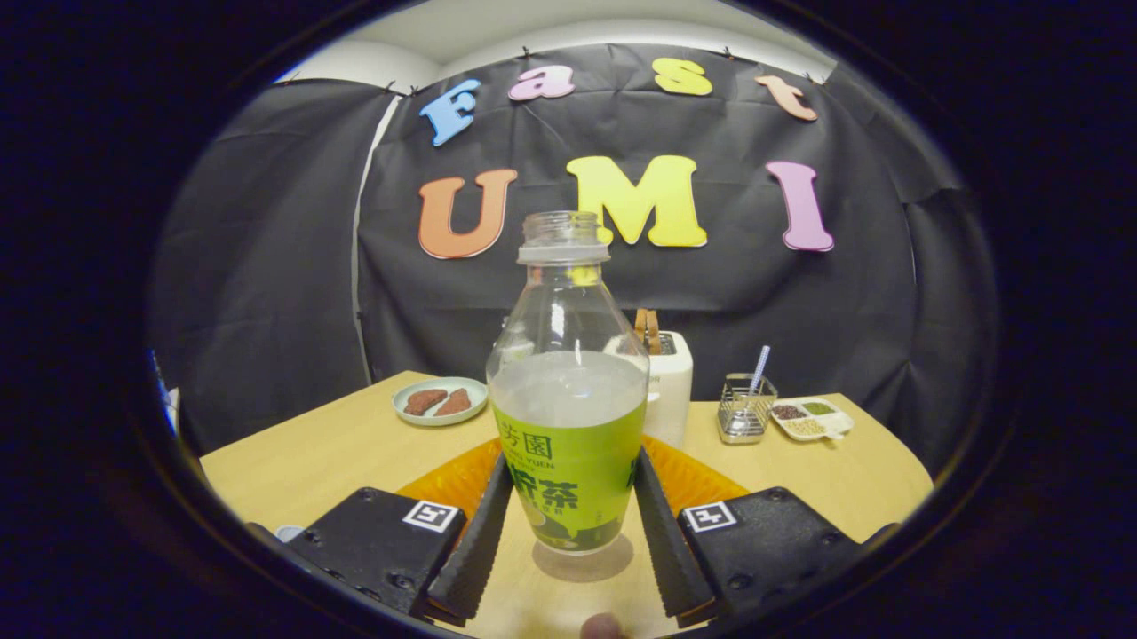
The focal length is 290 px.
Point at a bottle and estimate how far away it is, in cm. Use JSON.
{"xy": [566, 366], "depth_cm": 9.6}
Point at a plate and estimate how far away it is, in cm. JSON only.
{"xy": [448, 382], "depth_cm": 61.7}
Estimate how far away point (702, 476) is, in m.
0.096
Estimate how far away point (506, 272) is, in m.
0.713
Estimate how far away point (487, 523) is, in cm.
7.3
